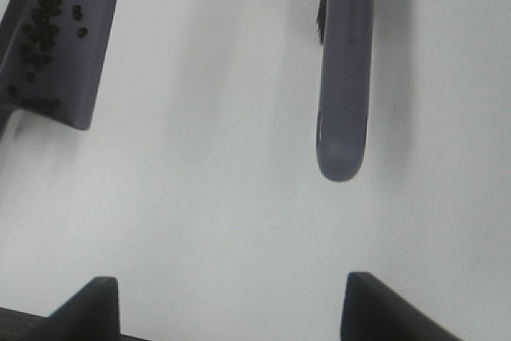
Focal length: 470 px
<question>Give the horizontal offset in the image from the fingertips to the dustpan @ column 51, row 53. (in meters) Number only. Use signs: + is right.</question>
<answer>-0.166</answer>
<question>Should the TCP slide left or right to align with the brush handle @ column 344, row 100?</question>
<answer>right</answer>
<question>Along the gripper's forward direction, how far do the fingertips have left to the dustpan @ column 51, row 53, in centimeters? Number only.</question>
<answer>38.3</answer>
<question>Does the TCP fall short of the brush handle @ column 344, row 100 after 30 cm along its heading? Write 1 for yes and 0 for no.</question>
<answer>0</answer>
